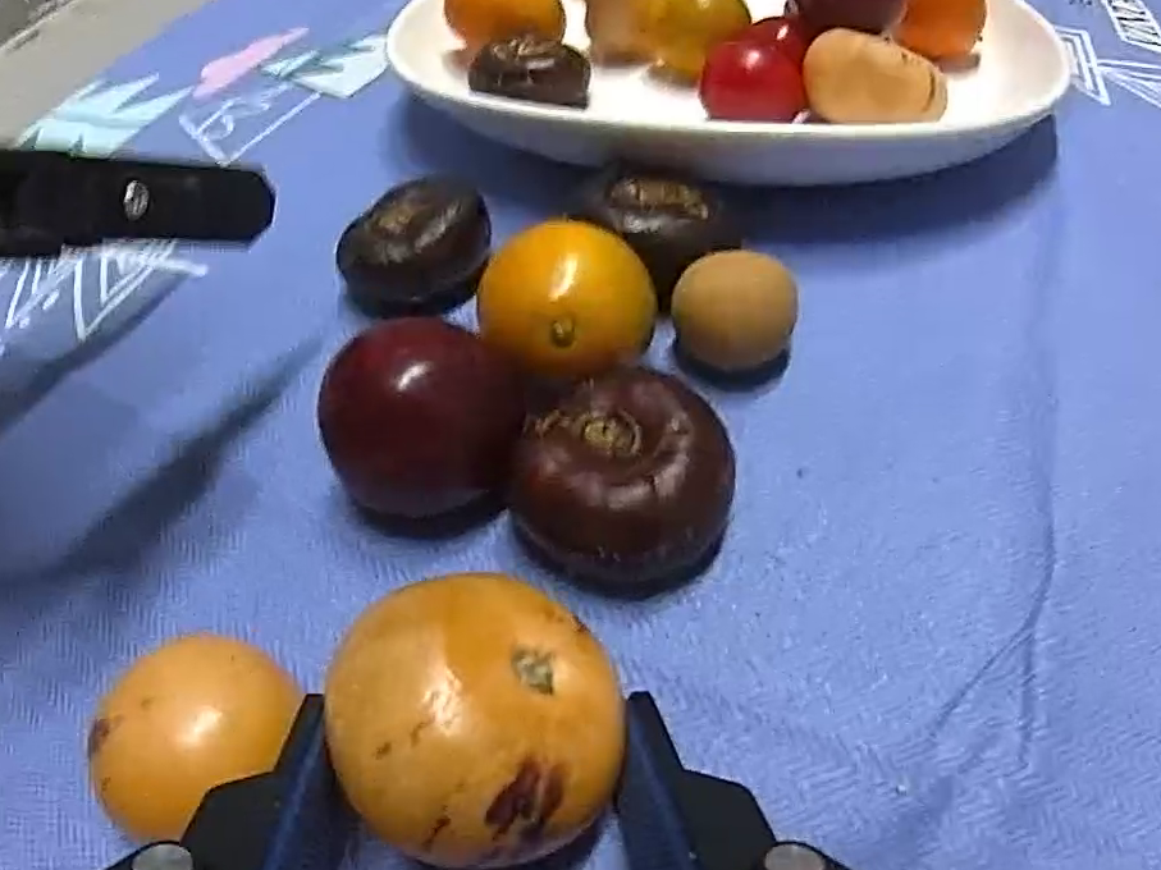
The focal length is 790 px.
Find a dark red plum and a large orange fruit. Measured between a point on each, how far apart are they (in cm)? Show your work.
Dark red plum: pixel (420, 417), depth ≈ 14.0 cm
Large orange fruit: pixel (475, 720), depth ≈ 9.6 cm
Offset across the image ≈ 4.5 cm
Depth offset = 14.0 - 9.6 = 4.4 cm
Distance = sqrt(offset across the image^2 + depth offset^2) = sqrt(4.5^2 + 4.4^2) = 6.3 cm
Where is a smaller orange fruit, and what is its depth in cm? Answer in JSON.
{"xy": [193, 731], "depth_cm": 11.3}
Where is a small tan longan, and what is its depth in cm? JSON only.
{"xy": [734, 311], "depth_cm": 15.4}
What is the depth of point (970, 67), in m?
0.222
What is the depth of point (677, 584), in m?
0.142
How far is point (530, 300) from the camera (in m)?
0.149
